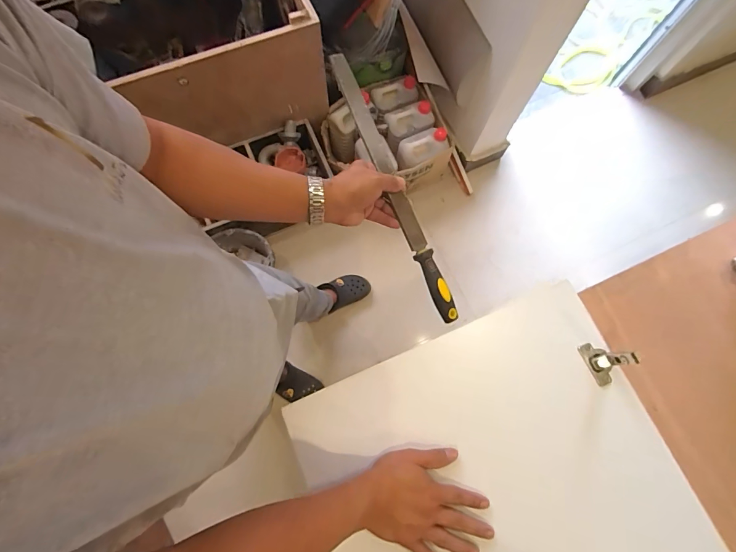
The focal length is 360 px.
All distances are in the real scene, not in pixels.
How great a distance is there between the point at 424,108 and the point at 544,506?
1.223 m

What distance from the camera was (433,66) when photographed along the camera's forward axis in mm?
1206

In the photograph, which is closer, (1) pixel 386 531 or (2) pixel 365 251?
(1) pixel 386 531

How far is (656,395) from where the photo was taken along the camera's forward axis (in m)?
0.535

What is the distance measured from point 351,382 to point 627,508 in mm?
385

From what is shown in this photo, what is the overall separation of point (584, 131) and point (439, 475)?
172.5 centimetres

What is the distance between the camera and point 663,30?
1390mm

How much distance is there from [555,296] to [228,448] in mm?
489

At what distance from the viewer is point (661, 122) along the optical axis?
5.235ft

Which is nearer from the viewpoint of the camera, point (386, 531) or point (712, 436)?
point (386, 531)

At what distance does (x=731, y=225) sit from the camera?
0.615 metres

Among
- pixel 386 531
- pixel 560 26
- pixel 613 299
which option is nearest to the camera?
pixel 386 531

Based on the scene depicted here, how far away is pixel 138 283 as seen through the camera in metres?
0.248

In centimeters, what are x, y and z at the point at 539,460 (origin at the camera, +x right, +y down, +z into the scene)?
(23.7, 25.6, 49.8)

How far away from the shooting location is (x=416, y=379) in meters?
0.527

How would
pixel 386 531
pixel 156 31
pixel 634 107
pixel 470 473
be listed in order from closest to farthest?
pixel 386 531
pixel 470 473
pixel 156 31
pixel 634 107

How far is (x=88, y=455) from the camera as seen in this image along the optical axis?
0.662 ft

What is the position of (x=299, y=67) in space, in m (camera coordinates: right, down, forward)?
(-0.203, -0.615, 1.061)

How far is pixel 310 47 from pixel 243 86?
0.747ft

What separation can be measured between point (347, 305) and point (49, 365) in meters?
1.172

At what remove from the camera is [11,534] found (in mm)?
162

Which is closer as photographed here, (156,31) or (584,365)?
(584,365)

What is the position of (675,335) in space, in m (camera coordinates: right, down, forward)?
(0.475, 0.092, 0.556)
